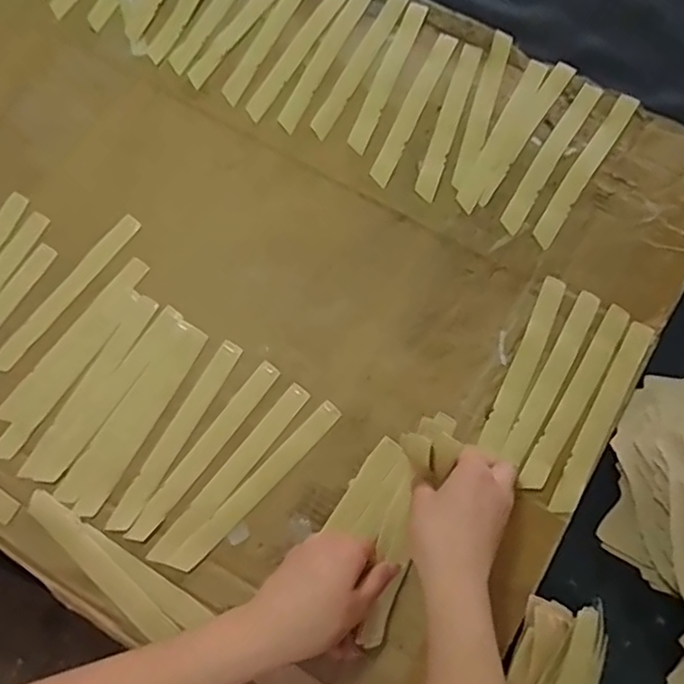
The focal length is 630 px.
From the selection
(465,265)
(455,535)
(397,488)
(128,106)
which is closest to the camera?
(455,535)

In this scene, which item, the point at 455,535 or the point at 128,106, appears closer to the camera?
the point at 455,535

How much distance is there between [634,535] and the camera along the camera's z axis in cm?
47.0

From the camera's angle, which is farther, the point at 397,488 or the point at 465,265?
the point at 465,265

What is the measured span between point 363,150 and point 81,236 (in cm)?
26.8

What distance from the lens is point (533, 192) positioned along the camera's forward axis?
568 millimetres

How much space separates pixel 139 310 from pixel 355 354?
195 mm

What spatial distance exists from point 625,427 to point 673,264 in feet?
0.504

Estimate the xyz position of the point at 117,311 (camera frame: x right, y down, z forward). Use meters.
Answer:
(-0.197, -0.026, 0.556)

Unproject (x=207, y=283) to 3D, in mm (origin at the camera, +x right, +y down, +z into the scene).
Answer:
(-120, -52, 563)

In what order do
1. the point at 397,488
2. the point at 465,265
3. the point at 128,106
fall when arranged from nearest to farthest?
1. the point at 397,488
2. the point at 465,265
3. the point at 128,106

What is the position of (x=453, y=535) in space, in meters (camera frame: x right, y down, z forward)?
(0.073, 0.126, 0.403)

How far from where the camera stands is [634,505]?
0.474m

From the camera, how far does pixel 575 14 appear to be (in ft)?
2.070

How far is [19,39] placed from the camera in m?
0.642

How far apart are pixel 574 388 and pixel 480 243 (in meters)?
0.151

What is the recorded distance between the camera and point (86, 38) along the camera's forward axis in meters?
0.641

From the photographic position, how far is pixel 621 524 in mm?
478

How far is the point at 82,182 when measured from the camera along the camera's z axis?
58.9 centimetres

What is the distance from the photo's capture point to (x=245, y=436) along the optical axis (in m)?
0.518

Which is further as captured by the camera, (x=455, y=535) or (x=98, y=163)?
(x=98, y=163)

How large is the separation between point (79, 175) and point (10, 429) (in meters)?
0.239

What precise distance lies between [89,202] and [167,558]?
325 mm
